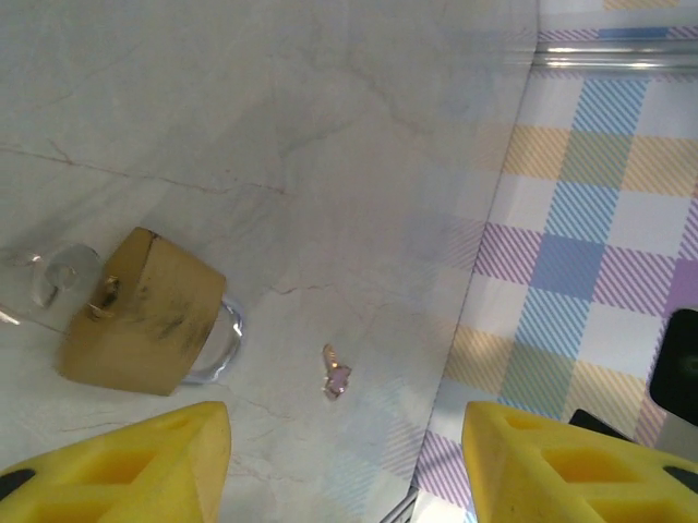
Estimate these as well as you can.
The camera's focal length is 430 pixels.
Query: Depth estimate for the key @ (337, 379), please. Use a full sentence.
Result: The distance from the camera to the key @ (337, 379) comes out to 301 millimetres.
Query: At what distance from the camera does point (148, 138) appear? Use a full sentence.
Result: The range from the camera to point (148, 138) is 135 millimetres.
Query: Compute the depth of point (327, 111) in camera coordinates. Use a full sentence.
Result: From where the picture was taken, point (327, 111) is about 216 millimetres away.
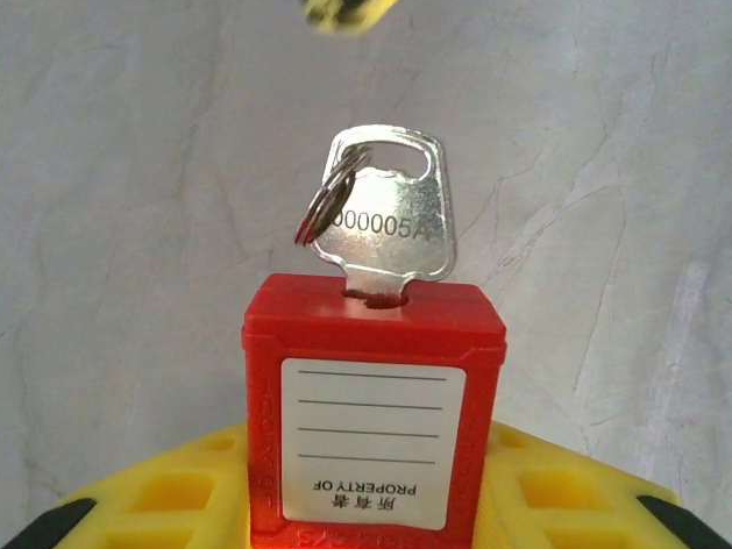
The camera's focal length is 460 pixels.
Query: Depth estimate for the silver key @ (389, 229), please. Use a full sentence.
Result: The distance from the camera to the silver key @ (389, 229) comes out to 77 millimetres.
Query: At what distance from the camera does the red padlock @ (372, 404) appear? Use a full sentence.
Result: The range from the camera to the red padlock @ (372, 404) is 67 millimetres.
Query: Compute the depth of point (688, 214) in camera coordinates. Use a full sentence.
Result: From where the picture was taken, point (688, 214) is about 242 millimetres away.
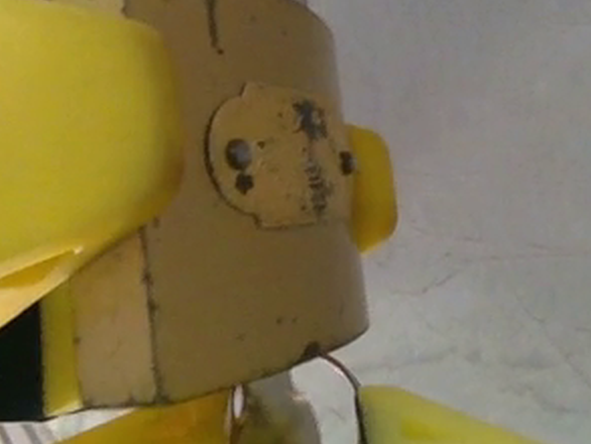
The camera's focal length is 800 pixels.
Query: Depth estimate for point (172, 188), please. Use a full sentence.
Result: The distance from the camera to point (172, 188) comes out to 65 millimetres.
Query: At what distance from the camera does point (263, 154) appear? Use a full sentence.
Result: The range from the camera to point (263, 154) is 76 millimetres.
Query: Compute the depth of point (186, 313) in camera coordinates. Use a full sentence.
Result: From where the picture was taken, point (186, 313) is about 68 millimetres away.
